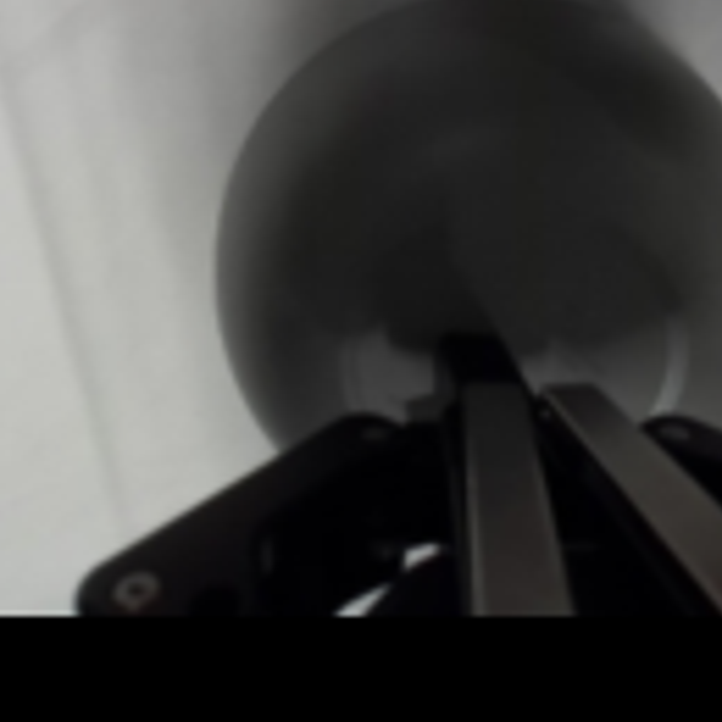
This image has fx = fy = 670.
1. So how far away from us is the spot at pixel (x=463, y=236) in this picture? I need it in cm. Digits only.
15.1
2. Let me check the distance from the grey bowl at (x=508, y=213) to the spot at pixel (x=169, y=252). I need it in cm. Digits only.
12.2
3. Is the spot at pixel (x=169, y=252) nearer to the point the photo was taken from than the grey bowl at (x=508, y=213)? (Y/N)
N
4. camera to the spot at pixel (x=352, y=102) distance pls
I need it in cm. Digits only.
16.3
5. Please compare the spot at pixel (x=469, y=291) and the spot at pixel (x=47, y=463) and say which is nearer to the camera.
spot at pixel (x=469, y=291)
6. what depth is the spot at pixel (x=452, y=336) at
I need it in cm. Digits only.
15.2
7. In three-dimensional space, how far apart are the spot at pixel (x=463, y=236) and the spot at pixel (x=47, y=463)? I need it in cm. Digits only.
19.3
